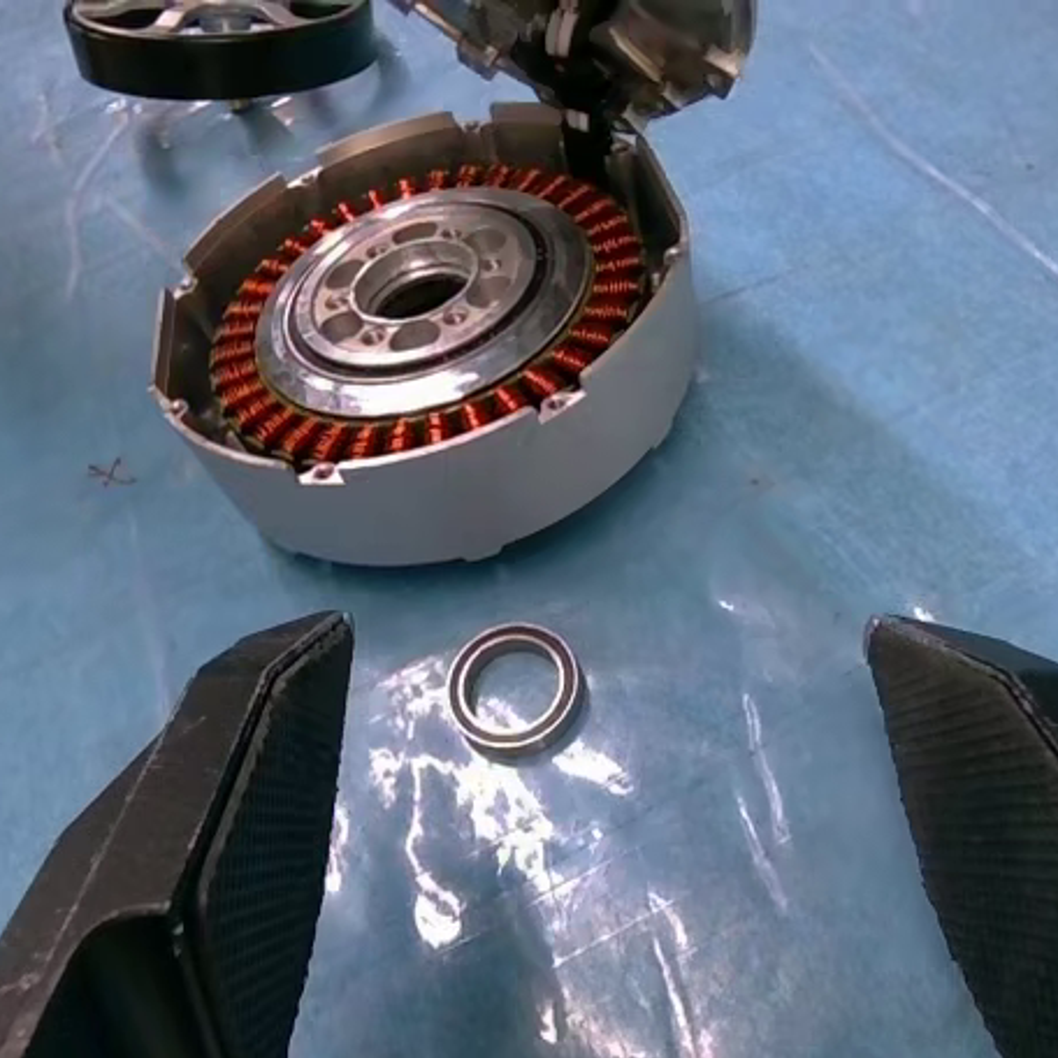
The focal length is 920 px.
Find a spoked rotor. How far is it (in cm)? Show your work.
Pixel: (214, 40)
Endpoints: (73, 51), (374, 51)
Size in pixels = 374 − 73 = 301 px
Real size ≈ 7.6 cm
Distance = focal length × real size / size in pixels = 920 × 7.6 / 301 = 23.2 cm
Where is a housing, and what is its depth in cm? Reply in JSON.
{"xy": [425, 349], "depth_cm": 14.4}
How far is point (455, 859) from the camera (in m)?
0.122
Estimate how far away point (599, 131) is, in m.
0.158
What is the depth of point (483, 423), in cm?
13.6
